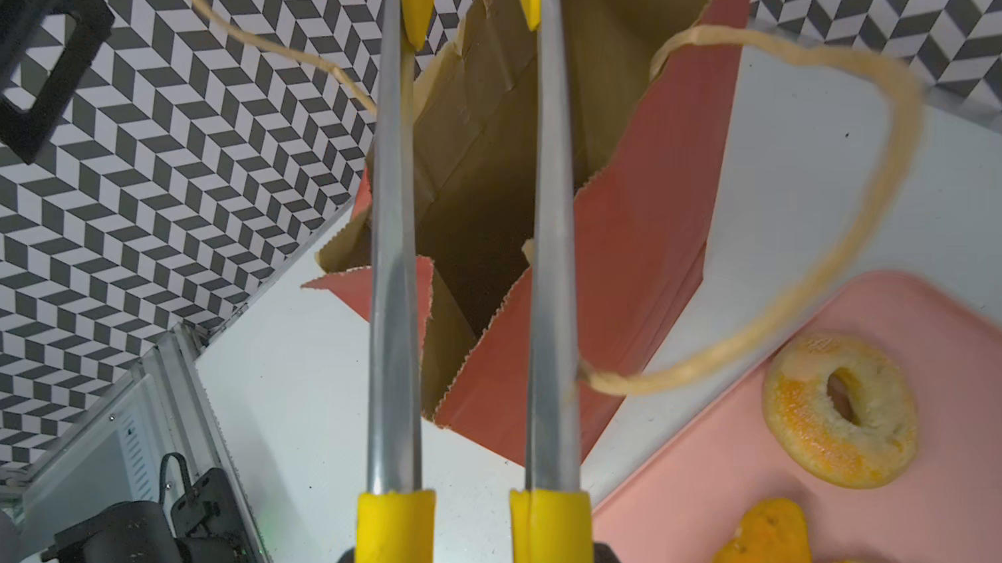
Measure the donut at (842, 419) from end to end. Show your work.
Real span ≈ 9.4 cm
Edge pixels: (793, 459), (892, 361)
Span in the image = √((892 - 793)² + (459 - 361)²) = 139 px
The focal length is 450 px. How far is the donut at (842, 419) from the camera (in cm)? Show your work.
Depth = focal length · real span / span in the image = 450 · 9.4 / 139 = 30.4 cm
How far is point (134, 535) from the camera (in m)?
0.336
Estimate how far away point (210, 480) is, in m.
0.473
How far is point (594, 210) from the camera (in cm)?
16.0
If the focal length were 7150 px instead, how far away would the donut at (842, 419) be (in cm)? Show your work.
Depth = focal length · real span / span in the image = 7150 · 9.4 / 139 = 483.5 cm
